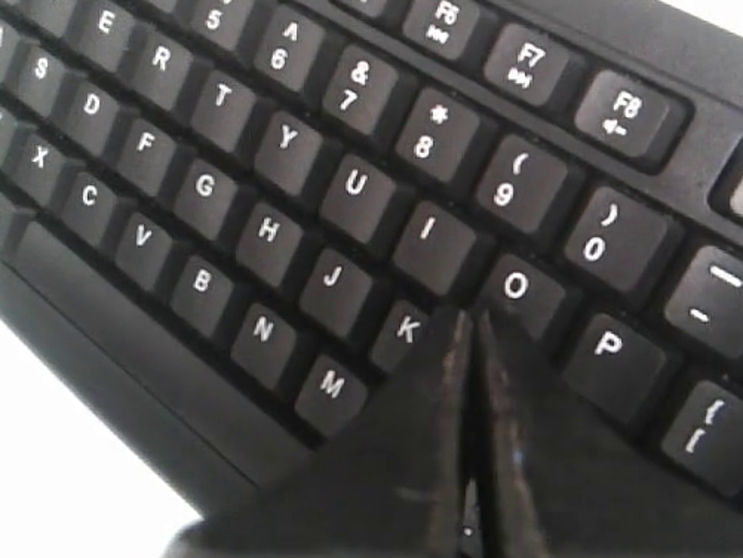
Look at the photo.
With respect to the fingers, the keyboard at (292, 126) is located on the left.
The keyboard at (292, 126) has a depth from the camera of fifteen centimetres.
To bring the jaws onto the keyboard at (292, 126) vertically in the wrist view, the gripper should travel three centimetres up.
